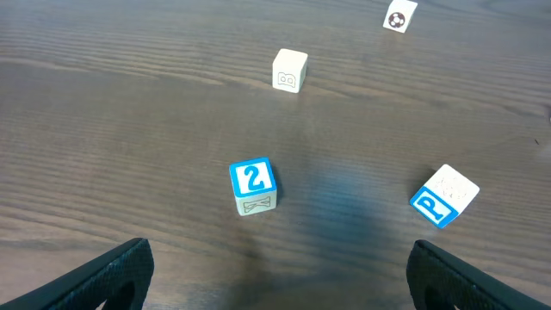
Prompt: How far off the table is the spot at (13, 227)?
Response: 0 centimetres

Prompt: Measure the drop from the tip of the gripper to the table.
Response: 11 centimetres

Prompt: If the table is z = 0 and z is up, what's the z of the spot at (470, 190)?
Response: 3 centimetres

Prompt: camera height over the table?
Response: 21 centimetres

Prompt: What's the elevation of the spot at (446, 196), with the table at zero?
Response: 3 centimetres

